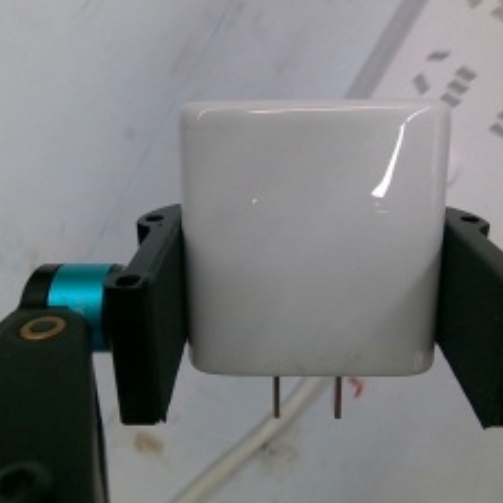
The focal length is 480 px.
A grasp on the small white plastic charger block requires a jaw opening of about 4.9 cm.
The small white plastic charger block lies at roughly 8.9 cm from the camera.
